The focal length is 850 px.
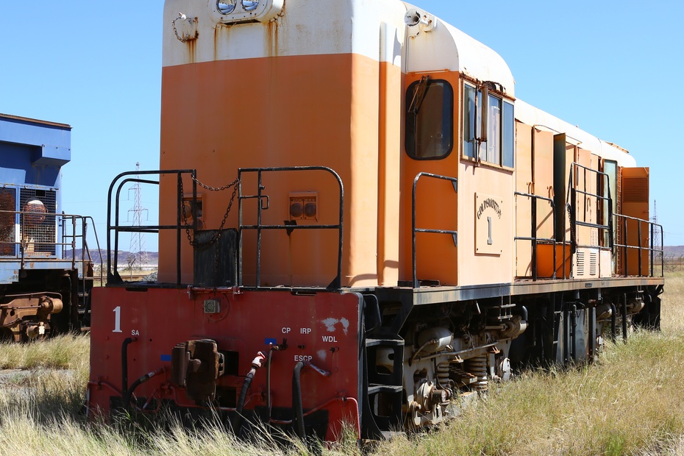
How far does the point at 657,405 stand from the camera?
7860 mm

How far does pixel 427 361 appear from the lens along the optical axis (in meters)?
7.95

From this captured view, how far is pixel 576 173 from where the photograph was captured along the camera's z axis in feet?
41.4

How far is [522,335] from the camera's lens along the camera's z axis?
10.6 metres

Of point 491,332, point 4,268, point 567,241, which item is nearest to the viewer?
point 491,332

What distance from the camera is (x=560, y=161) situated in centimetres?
1203

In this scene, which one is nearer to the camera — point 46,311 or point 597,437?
point 597,437

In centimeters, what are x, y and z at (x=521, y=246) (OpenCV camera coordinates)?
(225, 23, 1055)

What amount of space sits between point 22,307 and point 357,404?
1179 cm

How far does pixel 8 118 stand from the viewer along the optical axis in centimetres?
1701

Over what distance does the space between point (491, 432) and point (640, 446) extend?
1230 millimetres

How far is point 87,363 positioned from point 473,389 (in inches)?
272

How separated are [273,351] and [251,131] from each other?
2045mm

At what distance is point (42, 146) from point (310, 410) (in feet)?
41.7

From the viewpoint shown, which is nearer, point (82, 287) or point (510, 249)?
point (510, 249)

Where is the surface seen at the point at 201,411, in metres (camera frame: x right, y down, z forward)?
(-1.19, 1.55, 7.30)

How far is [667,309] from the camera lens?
77.9 feet

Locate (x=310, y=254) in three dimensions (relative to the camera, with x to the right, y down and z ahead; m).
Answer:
(-0.28, 0.23, 7.53)

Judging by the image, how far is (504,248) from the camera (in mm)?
9103

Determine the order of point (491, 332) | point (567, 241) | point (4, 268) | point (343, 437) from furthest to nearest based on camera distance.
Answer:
point (4, 268) → point (567, 241) → point (491, 332) → point (343, 437)

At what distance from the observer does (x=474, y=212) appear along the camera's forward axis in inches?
327

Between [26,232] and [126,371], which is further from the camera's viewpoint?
[26,232]

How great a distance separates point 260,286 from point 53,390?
4.12 meters
